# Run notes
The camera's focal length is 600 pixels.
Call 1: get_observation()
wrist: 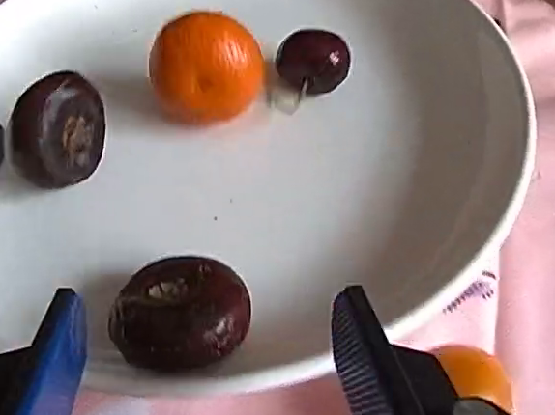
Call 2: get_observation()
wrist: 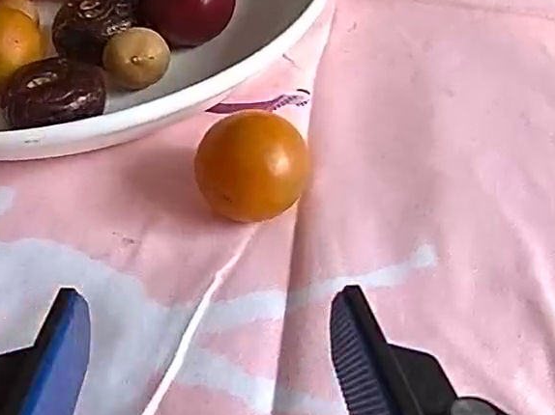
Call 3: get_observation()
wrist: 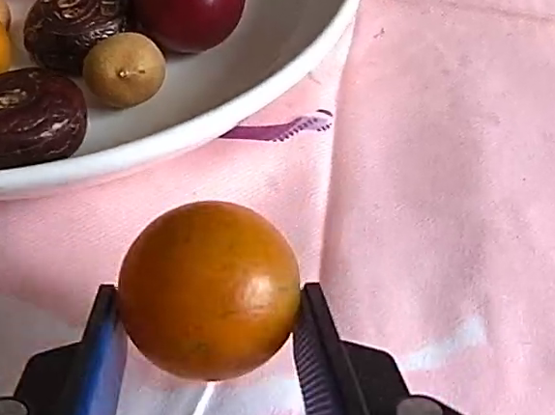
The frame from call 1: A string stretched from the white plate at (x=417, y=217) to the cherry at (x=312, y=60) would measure 8.0cm.
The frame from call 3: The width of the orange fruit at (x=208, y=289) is 3.5cm.
